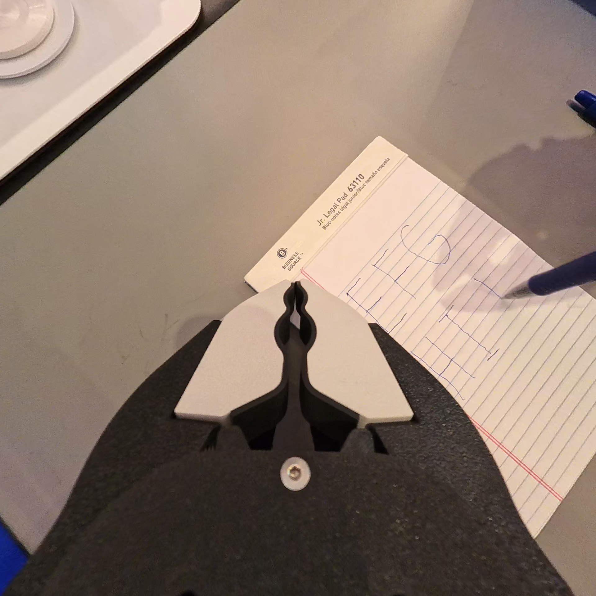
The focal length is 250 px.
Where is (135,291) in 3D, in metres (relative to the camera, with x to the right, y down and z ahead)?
(-0.097, -0.004, 0.149)

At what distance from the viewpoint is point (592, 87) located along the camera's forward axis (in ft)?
0.552

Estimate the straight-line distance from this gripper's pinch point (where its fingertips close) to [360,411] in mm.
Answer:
89

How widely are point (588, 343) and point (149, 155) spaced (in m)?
0.288

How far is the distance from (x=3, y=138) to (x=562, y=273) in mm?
327

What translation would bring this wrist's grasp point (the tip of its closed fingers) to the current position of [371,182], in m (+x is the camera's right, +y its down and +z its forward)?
(0.047, -0.065, 0.014)

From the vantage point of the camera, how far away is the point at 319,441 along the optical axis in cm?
13.5

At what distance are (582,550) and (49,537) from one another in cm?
22.1

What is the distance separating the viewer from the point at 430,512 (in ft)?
0.147

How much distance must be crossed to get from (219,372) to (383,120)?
0.609ft

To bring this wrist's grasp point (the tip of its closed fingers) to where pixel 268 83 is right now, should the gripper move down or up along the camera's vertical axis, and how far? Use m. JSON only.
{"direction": "up", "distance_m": 0.139}

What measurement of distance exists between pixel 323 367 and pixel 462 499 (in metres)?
0.042

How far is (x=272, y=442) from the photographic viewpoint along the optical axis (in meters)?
0.135

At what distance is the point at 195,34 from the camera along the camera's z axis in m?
0.180

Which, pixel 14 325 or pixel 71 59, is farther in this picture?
pixel 71 59

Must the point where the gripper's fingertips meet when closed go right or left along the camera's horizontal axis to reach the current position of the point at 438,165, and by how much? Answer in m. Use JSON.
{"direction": "right", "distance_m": 0.091}

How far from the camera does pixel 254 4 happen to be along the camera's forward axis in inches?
7.14

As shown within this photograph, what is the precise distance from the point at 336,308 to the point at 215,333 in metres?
0.049

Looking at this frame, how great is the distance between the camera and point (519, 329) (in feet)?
0.471

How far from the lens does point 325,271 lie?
5.90 inches

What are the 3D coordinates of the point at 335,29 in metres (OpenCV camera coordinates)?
(0.027, -0.191, 0.177)

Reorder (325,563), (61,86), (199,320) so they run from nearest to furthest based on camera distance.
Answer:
(325,563) < (199,320) < (61,86)

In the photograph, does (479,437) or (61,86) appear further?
(61,86)

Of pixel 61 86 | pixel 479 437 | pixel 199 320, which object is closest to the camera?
pixel 479 437

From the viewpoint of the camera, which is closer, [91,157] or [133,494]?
[133,494]

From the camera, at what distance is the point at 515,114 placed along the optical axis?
16.6 centimetres

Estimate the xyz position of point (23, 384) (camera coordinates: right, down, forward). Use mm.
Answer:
(-155, 49, 141)
